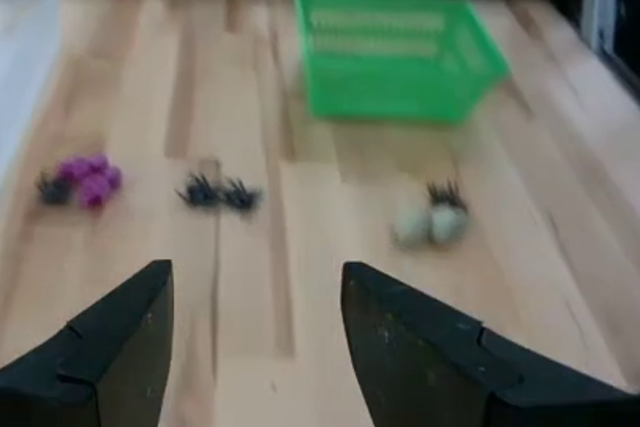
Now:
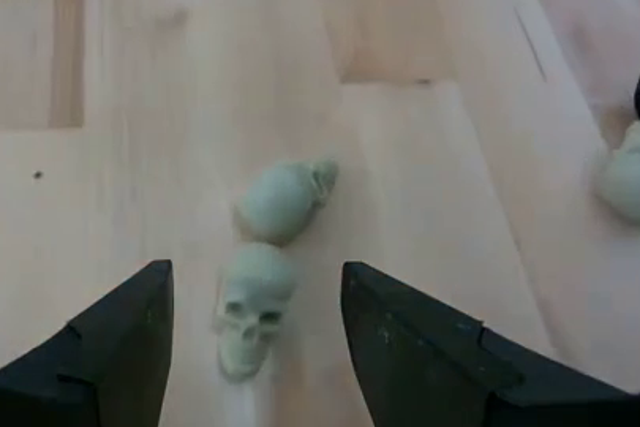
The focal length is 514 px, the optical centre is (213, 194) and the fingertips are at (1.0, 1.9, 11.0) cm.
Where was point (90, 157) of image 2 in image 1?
[303, 379]
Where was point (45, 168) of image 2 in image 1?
[277, 383]
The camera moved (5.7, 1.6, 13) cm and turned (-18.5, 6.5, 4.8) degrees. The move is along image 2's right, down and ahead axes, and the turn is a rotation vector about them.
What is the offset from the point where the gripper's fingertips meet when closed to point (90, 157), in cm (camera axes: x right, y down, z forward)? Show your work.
Same point in image 1: (303, 379)
Lens distortion: small
Without the rotation = (303, 379) rotated by (18.5, -6.5, -4.8) degrees = (247, 199)
Disparity in x = 247 - 90 = 157 px
Pixels from centre = 247 - 213 = 34 px
Depth = (focal length · move right - pixels from centre · move ahead) / disparity = (514 · 5.7 - 34 · 13) / 157 = (2929.8 - 442) / 157 = 2487.8 / 157 = 15.8 cm
Right of the camera = (x - centre x) · depth / focal length = (90 - 213) · 15.8 / 514 = -3.8 cm
Down from the camera = (y - centre y) · depth / focal length = (157 - 194) · 15.8 / 514 = -1.1 cm
Offset = (right, down, depth) - fingertips = (-3.8, -1.1, 15.8) - (1.0, 1.9, 11.0) = (-4.8, -3.0, 4.8) cm
Would closing now pinch that exact spot? no
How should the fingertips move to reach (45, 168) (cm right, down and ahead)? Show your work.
Same point in image 1: (277, 383)
Lens distortion: small
Without the rotation = (277, 383) rotated by (18.5, -6.5, -4.8) degrees = (224, 205)
Disparity in x = 224 - 45 = 179 px
Pixels from centre = 224 - 213 = 11 px
Depth = (focal length · move right - pixels from centre · move ahead) / disparity = (514 · 5.7 - 11 · 13) / 179 = (2929.8 - 143) / 179 = 2786.8 / 179 = 15.6 cm
Right of the camera = (x - centre x) · depth / focal length = (45 - 213) · 15.6 / 514 = -5.1 cm
Down from the camera = (y - centre y) · depth / focal length = (168 - 194) · 15.6 / 514 = -0.8 cm
Offset = (right, down, depth) - fingertips = (-5.1, -0.8, 15.6) - (1.0, 1.9, 11.0) = (-6.1, -2.7, 4.6) cm
Would closing now pinch that exact spot? no
